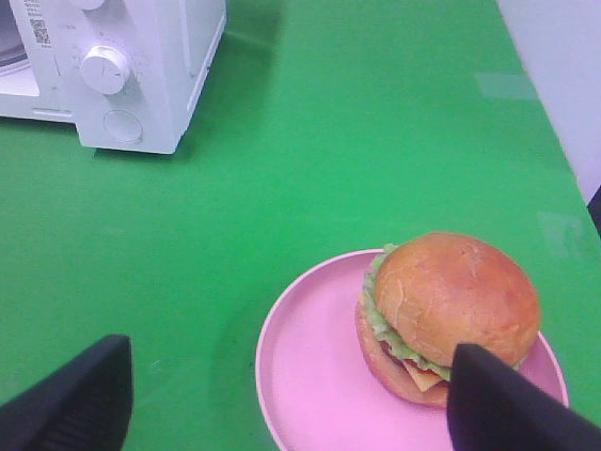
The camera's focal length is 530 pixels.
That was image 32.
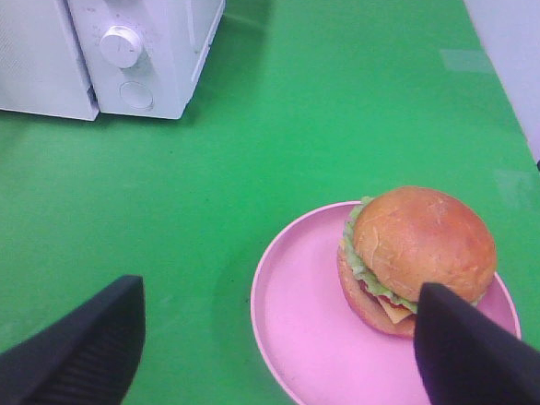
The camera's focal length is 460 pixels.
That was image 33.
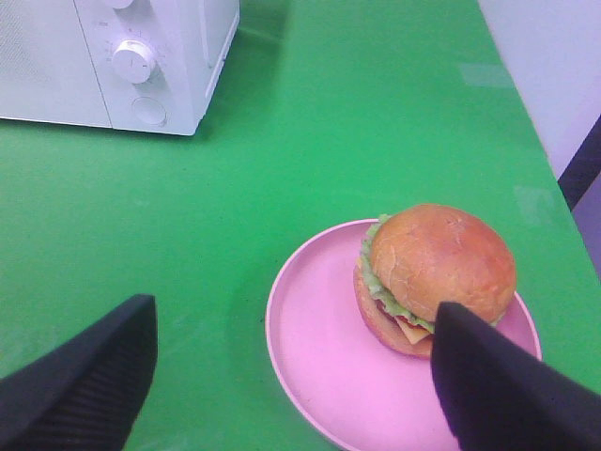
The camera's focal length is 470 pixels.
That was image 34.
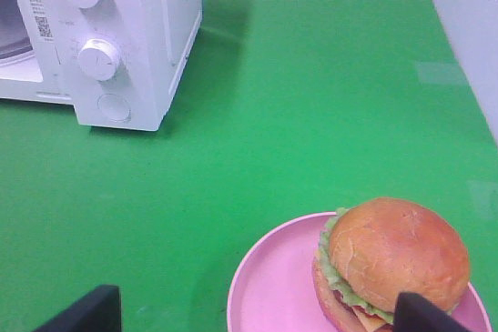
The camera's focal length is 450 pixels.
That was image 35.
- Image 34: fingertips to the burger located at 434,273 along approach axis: 17 cm
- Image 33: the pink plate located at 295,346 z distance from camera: 36 cm
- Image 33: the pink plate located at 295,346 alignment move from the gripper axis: 1 cm right, 17 cm down
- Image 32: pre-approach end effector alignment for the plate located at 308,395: 1 cm right, 16 cm down
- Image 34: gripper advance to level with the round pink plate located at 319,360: 20 cm
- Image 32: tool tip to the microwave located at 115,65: 38 cm
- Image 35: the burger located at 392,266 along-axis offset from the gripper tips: 17 cm
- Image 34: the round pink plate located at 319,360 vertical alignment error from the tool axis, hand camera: 17 cm down
